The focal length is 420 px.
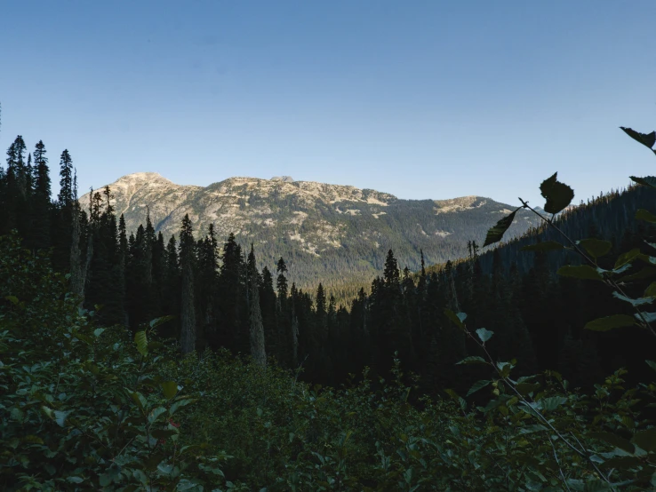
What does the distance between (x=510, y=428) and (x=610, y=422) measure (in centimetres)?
99

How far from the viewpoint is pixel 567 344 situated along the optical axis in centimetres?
3475

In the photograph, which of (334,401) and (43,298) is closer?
(43,298)

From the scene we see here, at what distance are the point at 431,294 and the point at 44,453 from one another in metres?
61.6

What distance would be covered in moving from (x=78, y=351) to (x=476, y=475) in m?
4.22

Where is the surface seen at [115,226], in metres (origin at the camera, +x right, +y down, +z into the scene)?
(-33.91, -3.19, 66.12)

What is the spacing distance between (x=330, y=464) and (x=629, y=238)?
4751 centimetres

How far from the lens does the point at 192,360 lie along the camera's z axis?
1752 cm

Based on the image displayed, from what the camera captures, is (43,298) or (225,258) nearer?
(43,298)

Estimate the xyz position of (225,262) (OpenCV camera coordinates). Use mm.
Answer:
(-13472, 2158, 54469)

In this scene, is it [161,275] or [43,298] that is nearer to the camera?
[43,298]

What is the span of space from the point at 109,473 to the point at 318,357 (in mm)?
63334

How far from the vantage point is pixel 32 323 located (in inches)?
246

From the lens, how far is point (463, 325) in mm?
1964

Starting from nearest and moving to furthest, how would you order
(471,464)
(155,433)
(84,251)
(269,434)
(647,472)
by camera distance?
(647,472), (155,433), (471,464), (269,434), (84,251)

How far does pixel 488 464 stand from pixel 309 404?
262 cm

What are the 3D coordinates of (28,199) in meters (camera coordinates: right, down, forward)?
(-39.12, -6.08, 54.12)

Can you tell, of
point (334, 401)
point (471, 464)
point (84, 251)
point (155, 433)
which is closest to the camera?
point (155, 433)

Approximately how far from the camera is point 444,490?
11.9 feet

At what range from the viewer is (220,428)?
434 inches

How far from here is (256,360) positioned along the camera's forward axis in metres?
25.0

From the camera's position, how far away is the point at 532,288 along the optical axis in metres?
51.5

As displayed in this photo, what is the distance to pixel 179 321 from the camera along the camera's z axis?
157 ft
